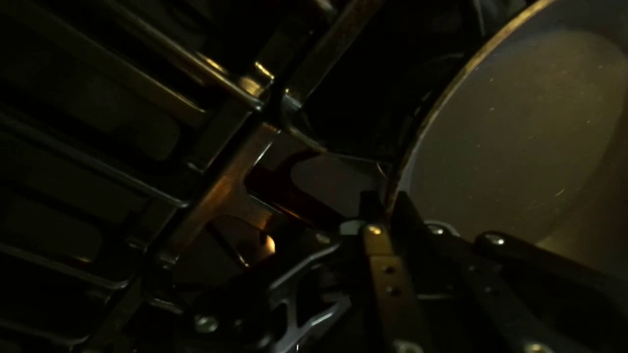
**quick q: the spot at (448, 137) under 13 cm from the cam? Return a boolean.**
false

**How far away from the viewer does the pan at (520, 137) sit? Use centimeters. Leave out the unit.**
18.7

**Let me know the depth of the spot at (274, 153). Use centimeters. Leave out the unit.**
21.0

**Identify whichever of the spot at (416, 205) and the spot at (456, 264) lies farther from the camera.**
spot at (416, 205)

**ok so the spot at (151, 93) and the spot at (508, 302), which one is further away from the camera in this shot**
spot at (151, 93)

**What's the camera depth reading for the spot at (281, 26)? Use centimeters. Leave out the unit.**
17.0

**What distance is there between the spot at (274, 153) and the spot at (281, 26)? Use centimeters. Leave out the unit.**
7.0

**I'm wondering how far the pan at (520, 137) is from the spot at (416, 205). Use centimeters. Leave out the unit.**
6.3

